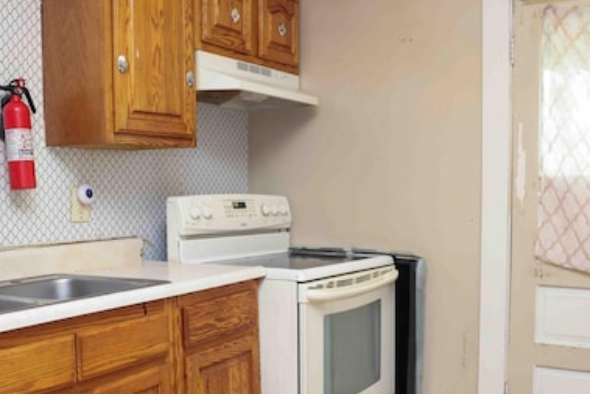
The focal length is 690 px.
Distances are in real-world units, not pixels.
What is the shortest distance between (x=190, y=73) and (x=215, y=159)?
734mm

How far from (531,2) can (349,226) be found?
4.09 feet

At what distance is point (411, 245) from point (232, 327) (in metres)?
1.05

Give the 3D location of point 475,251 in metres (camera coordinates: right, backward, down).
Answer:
(0.78, -2.93, 0.24)

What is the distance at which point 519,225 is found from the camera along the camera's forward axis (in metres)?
2.84

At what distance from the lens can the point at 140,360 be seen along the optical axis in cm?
205

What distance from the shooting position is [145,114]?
7.99 ft

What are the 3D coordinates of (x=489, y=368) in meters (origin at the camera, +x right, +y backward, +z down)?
(0.84, -2.88, 0.74)

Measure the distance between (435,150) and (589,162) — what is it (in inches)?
25.5

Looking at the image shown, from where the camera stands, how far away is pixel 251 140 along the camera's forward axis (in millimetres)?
3510

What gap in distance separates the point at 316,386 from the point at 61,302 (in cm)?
103

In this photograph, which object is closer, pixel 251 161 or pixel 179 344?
pixel 179 344

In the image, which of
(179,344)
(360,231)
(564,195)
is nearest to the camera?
(179,344)

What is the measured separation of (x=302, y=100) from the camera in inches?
123

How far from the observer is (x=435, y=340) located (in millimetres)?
3029

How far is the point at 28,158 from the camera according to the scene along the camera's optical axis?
232 centimetres

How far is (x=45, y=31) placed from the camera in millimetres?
2473

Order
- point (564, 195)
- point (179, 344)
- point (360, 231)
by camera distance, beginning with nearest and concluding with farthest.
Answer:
point (179, 344), point (564, 195), point (360, 231)

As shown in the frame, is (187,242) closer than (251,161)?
Yes

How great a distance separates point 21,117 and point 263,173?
140 cm

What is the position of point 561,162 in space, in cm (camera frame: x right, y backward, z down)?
(108, -274, -14)

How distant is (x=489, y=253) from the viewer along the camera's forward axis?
2.88 metres

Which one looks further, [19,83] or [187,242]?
[187,242]
